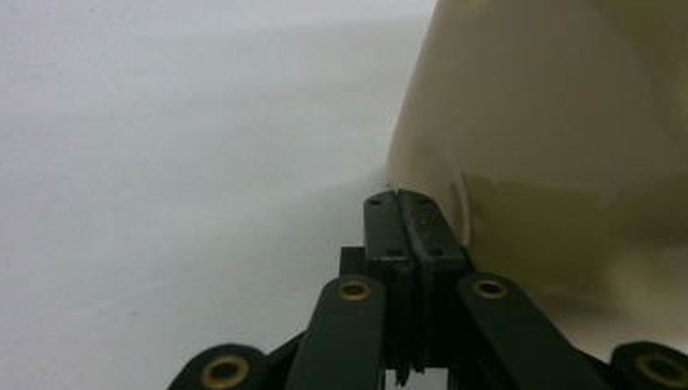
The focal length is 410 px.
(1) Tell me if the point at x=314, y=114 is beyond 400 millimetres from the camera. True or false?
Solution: false
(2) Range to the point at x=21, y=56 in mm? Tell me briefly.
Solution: About 162 millimetres.
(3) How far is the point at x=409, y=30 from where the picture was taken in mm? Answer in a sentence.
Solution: I'd estimate 195 millimetres.
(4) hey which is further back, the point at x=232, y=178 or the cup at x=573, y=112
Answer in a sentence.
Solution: The point at x=232, y=178 is more distant.
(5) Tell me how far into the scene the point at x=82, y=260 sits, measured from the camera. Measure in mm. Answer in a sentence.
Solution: It's 126 millimetres away.
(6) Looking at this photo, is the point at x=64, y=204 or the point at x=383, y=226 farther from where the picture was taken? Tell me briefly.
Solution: The point at x=64, y=204, I'd say.
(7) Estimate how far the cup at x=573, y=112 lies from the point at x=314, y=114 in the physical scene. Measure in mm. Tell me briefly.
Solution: ~112 millimetres
